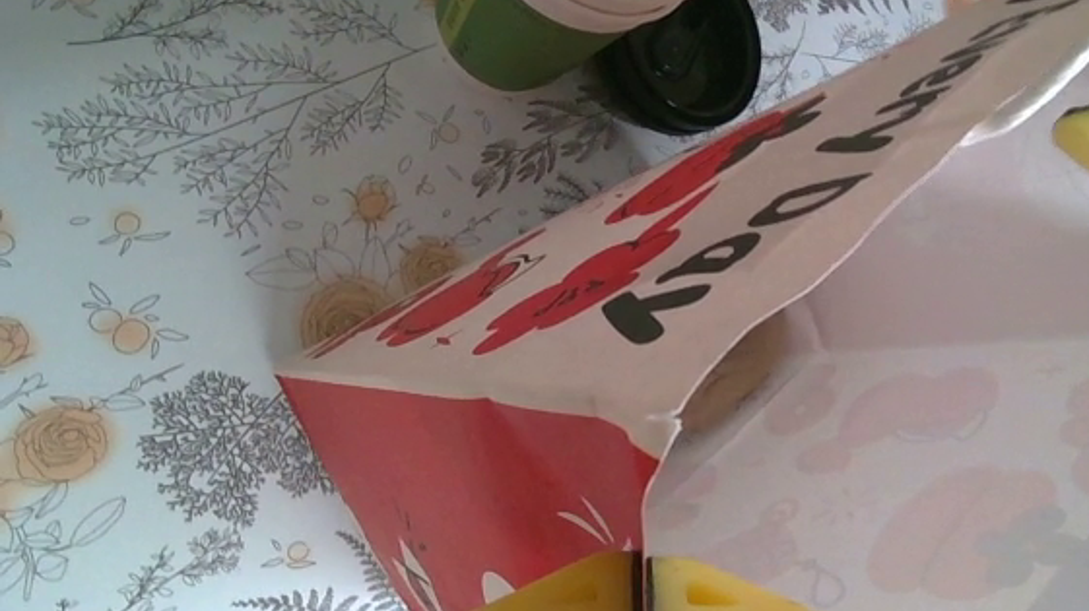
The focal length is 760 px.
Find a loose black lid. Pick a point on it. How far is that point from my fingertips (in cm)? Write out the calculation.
Where the fingertips would meet: pixel (642, 594), depth ≈ 9.4 cm
Loose black lid: pixel (682, 55), depth ≈ 38.7 cm
Ahead = object depth − fingertip depth = 38.7 − 9.4 = 29.3 cm
Right of the fingertips ≈ 2.6 cm
Down from the fingertips ≈ -16.9 cm
Distance = √(ahead² + right² + down²) = √(29.3² + 2.6² + (-16.9)²) = 33.9 cm
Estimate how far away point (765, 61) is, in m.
0.44
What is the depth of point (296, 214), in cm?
30.9
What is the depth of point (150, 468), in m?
0.28
